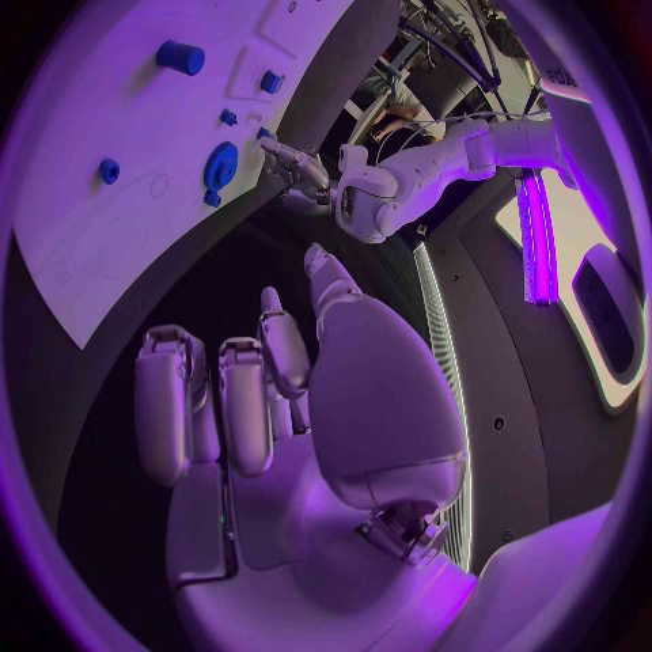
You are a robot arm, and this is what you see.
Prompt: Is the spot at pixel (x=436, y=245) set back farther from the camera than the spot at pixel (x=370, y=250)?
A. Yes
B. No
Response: A. Yes

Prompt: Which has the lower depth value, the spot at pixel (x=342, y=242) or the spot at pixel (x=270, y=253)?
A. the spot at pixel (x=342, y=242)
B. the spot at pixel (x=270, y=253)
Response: B. the spot at pixel (x=270, y=253)

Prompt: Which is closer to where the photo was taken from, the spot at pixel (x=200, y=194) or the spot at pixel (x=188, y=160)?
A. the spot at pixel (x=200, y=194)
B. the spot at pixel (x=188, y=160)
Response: B. the spot at pixel (x=188, y=160)

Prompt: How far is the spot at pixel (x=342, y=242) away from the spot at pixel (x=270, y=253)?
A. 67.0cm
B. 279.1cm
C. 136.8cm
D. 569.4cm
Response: A. 67.0cm

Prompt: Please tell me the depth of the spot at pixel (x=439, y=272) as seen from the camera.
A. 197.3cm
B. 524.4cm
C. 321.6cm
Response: A. 197.3cm

